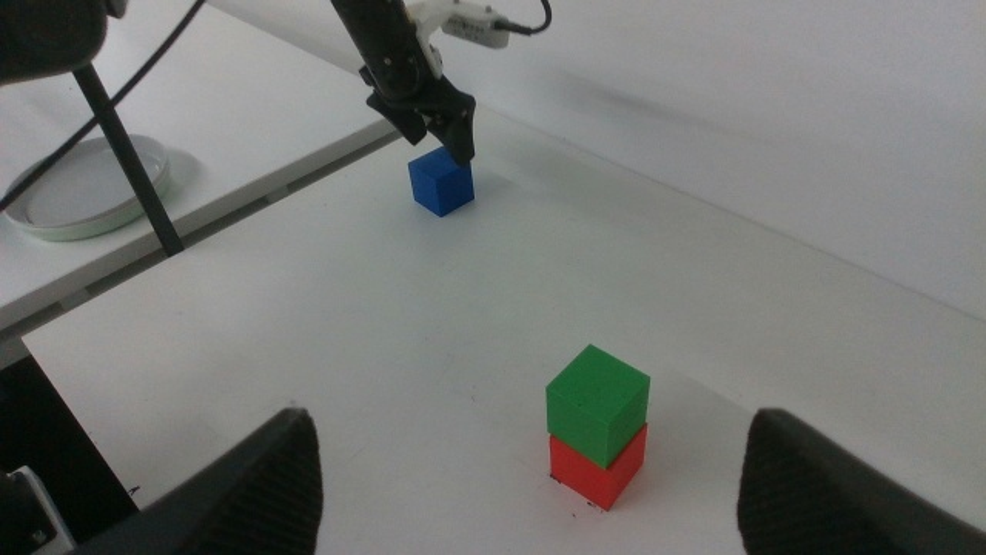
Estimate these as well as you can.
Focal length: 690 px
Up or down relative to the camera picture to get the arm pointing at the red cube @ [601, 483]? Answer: down
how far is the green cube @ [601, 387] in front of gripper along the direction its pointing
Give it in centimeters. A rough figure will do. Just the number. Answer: 31
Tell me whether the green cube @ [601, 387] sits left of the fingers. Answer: No
